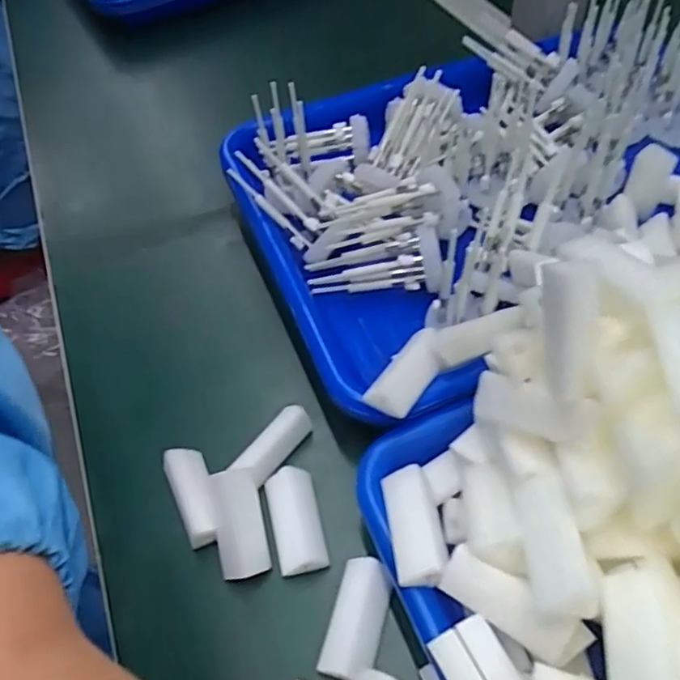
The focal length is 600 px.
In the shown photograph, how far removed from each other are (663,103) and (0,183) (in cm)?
102.7

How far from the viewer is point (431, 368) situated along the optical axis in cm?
27.3

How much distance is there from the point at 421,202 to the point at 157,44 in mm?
414

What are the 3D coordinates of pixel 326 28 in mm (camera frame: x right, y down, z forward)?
(-15, -345, 667)

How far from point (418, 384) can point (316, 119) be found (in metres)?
0.226

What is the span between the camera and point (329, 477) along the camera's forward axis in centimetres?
29.8

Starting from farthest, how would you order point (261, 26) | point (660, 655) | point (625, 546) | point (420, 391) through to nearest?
1. point (261, 26)
2. point (420, 391)
3. point (625, 546)
4. point (660, 655)

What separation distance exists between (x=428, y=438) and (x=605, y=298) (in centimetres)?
10.5

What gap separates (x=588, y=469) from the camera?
0.198 meters

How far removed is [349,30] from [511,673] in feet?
2.153

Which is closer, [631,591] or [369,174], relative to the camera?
[631,591]

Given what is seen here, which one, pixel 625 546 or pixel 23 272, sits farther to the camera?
pixel 23 272

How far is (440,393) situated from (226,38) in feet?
1.682

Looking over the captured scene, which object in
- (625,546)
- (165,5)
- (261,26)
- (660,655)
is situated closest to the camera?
(660,655)

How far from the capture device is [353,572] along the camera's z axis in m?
0.253

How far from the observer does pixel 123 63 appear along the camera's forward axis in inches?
23.85

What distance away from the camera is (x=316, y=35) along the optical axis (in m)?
0.663

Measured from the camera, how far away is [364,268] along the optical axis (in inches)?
13.15

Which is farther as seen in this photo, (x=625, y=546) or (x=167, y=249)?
(x=167, y=249)

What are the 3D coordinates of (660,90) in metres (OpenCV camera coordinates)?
(0.215, -0.168, 0.405)

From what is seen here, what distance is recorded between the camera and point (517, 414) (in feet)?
0.738

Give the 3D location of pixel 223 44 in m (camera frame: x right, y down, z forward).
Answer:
(-0.120, -0.305, 0.620)

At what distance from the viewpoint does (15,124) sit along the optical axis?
99.8cm
